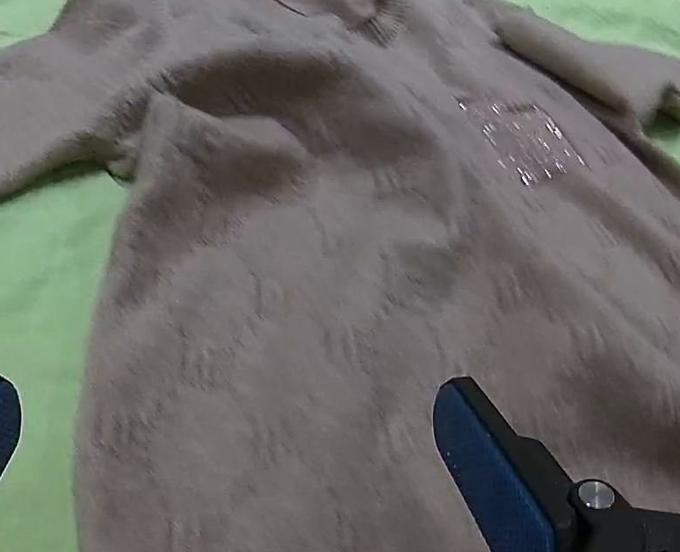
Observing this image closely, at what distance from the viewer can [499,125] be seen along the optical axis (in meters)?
0.38

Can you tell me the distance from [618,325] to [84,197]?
0.29 meters

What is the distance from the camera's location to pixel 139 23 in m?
0.34

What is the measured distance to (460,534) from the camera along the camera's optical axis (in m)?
0.20

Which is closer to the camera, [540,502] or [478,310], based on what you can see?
[540,502]

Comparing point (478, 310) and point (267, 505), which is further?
point (478, 310)

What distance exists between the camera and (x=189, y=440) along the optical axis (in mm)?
200

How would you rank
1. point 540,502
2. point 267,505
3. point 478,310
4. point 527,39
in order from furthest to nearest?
point 527,39
point 478,310
point 267,505
point 540,502

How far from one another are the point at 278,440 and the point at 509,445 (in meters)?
0.13

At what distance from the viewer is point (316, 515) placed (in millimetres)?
195

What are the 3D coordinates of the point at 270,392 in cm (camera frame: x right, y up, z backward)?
(-2.8, -4.9, -22.1)

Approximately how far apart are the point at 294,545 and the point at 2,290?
0.586 feet

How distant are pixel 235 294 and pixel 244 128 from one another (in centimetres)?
10.3

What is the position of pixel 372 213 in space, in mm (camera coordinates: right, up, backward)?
(18, 33, -291)

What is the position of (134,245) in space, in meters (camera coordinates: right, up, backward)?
(-0.096, 0.014, -0.242)

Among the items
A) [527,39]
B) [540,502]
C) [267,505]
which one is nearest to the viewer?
[540,502]

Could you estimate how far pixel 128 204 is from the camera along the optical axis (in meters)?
0.25

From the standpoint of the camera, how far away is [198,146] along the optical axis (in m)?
0.27

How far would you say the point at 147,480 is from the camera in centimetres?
18.6

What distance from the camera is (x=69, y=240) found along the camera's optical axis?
0.832 ft

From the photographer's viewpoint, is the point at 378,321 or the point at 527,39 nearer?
the point at 378,321

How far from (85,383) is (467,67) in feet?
1.23

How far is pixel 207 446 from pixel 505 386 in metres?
0.14
